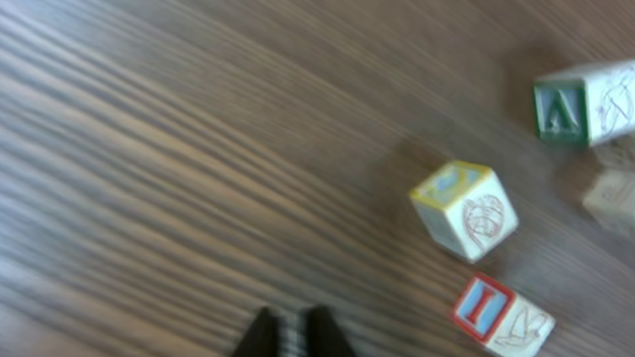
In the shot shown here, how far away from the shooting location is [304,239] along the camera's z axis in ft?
0.605

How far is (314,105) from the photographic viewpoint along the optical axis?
0.175 metres

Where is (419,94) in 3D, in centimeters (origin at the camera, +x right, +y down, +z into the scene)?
(4.7, -3.9, 18.9)

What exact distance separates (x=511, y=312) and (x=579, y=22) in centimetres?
14.9

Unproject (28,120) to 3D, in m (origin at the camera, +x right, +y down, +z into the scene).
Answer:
(-0.108, -0.022, 0.143)

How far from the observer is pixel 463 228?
0.567 ft

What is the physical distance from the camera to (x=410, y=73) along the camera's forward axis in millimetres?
186

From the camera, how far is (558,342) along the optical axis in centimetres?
24.5

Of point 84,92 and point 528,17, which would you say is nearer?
point 84,92

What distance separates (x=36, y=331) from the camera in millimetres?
156

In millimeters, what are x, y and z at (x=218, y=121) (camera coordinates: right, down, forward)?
(-41, -24, 164)

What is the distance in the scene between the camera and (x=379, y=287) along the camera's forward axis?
0.201 m

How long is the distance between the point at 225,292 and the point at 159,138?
0.242ft

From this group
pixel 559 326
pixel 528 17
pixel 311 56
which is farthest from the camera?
pixel 559 326

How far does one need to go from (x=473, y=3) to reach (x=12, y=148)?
0.672 ft

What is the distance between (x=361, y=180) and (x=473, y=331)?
0.309 ft

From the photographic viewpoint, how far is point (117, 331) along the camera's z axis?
166 millimetres

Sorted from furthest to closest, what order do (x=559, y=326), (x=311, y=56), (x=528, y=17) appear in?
(x=559, y=326) → (x=528, y=17) → (x=311, y=56)

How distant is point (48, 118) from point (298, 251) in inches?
4.55

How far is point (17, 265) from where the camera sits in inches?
5.92

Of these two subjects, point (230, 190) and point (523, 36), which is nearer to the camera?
point (230, 190)

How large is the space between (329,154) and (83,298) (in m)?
0.121

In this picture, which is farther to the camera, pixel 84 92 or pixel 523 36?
pixel 523 36
